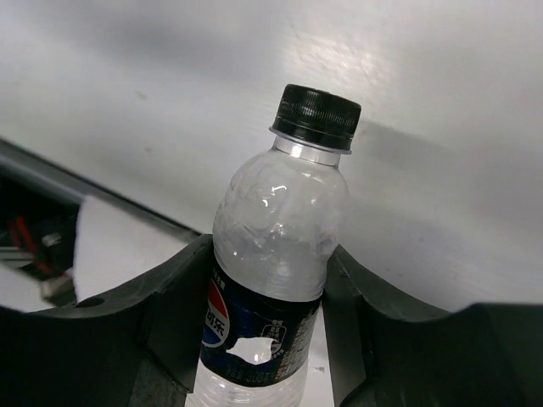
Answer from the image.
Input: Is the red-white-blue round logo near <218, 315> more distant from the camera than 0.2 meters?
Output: no
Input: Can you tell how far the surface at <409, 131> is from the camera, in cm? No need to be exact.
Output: 19 centimeters
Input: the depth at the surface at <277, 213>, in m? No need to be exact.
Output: 0.11 meters
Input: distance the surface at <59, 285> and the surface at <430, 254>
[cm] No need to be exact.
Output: 35 centimeters
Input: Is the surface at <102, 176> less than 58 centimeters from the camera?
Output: yes
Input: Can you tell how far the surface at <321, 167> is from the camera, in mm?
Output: 110 millimeters
